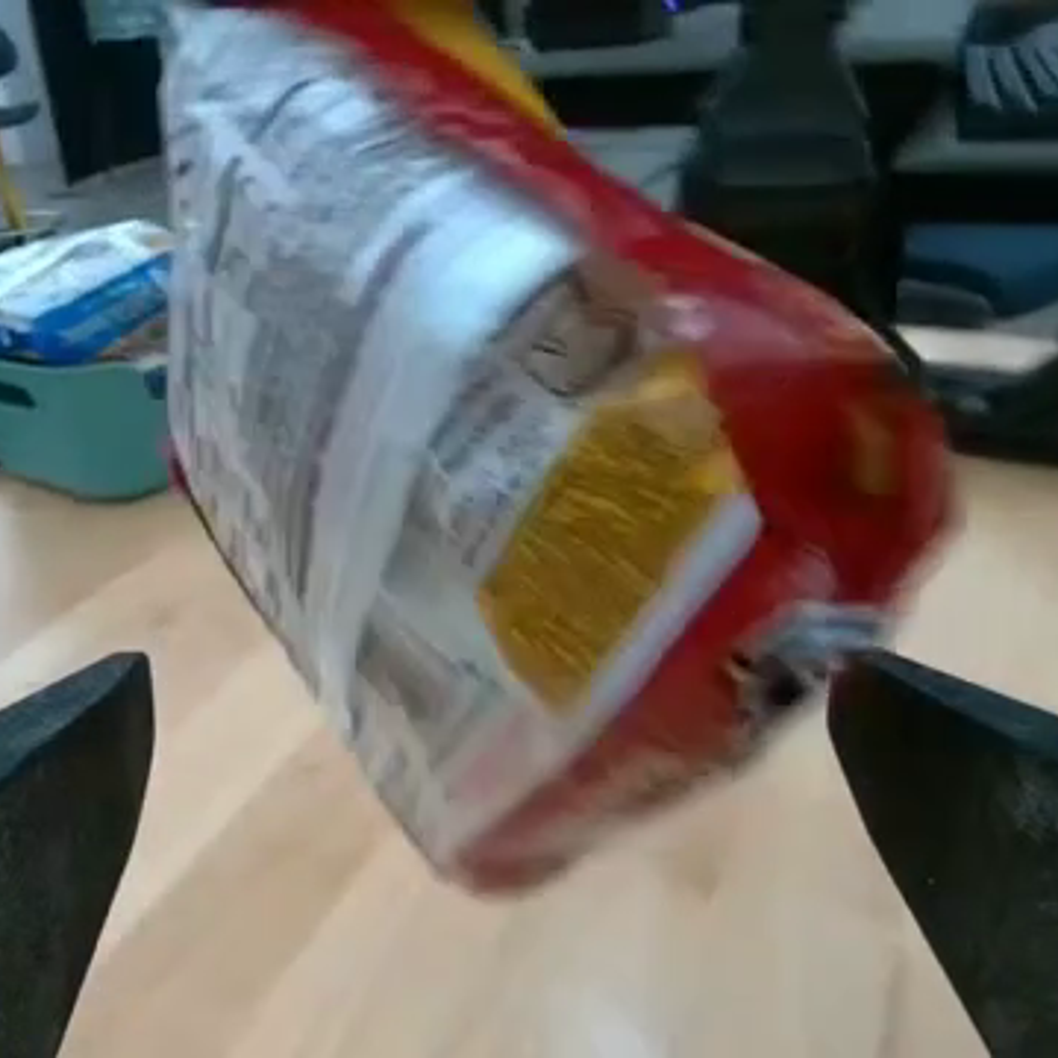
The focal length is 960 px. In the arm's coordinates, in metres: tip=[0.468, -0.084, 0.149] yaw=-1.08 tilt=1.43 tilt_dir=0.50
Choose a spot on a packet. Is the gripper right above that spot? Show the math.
Packet: at (524, 468)
Spot straight below the gripper: (497, 704)
Gap right in the image ≈ 0.002 m
Gap up in the image ≈ -0.010 m (measured parallel to the ground, though from here the point appears above the landing spot)
Image right, in the arm's axes = (cos(yaw), sin(yaw)) = (cos(-1.08), sin(-1.08)) = (0.471, -0.882)
Image up, in the arm's axes = (-sin(yaw), cos(yaw)) = (0.882, 0.471)
Move = gap right × image right + gap up × image up = 0.002 × (0.471, -0.882) + (-0.010) × (0.882, 0.471) = (-0.008, -0.006) m
New position = tip + move = (0.468, -0.084) + (-0.008, -0.006) = (0.460, -0.090) m
Distance to move = √((-0.008)² + (-0.006)²) = 0.010 m
Lined up (within 0.02 m)? 0.010 < 0.02, so yes
